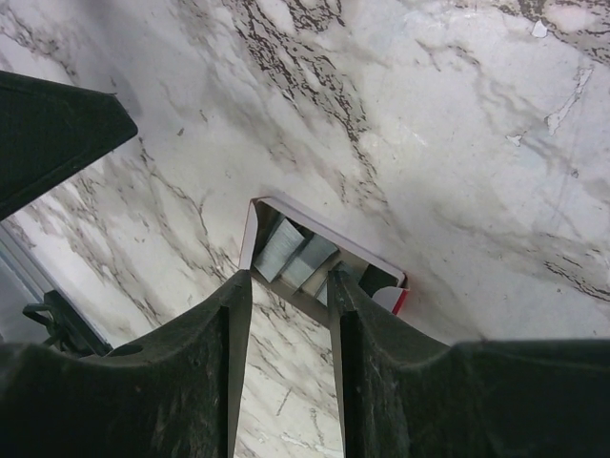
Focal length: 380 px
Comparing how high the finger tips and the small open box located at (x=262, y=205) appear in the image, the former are lower.
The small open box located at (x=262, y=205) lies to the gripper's left.
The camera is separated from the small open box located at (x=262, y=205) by 168 millimetres.
